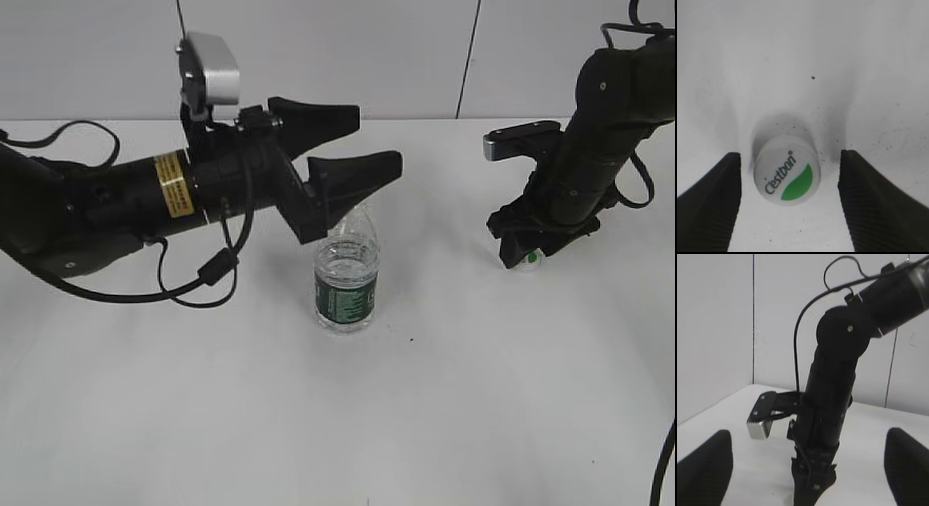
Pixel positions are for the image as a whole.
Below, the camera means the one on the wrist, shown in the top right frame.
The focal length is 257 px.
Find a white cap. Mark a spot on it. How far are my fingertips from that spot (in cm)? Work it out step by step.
Where the fingertips would meet: at (791, 170), depth ≈ 12.1 cm
White cap: at (788, 176), depth ≈ 11.2 cm
Ahead = object depth - fingertip depth = 11.2 - 12.1 = -0.9 cm
Right of the fingertips ≈ -0.1 cm
Down from the fingertips ≈ 0.1 cm
Straight-line distance = sqrt(ahead^2 + right^2 + down^2) = sqrt((-0.9)^2 + (-0.1)^2 + 0.1^2) = 0.9 cm
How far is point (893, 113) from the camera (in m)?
0.11
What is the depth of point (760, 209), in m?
0.13
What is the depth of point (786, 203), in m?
0.12
